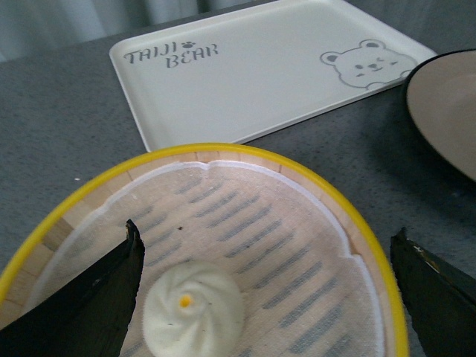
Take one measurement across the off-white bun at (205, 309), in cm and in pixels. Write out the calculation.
Real span ≈ 5.5 cm
Opposite edges: (144, 309), (243, 309)
Span in the image = 243 − 144 = 99 px
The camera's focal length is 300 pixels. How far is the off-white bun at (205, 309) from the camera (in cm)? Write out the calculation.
Distance = focal length × real span ÷ span in the image = 300 × 5.5 ÷ 99 = 16.7 cm
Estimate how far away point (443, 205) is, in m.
0.255
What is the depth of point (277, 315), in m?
0.180
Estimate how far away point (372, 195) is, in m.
0.266
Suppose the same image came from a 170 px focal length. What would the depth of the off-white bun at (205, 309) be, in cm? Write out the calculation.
Distance = focal length × real span ÷ span in the image = 170 × 5.5 ÷ 99 = 9.4 cm
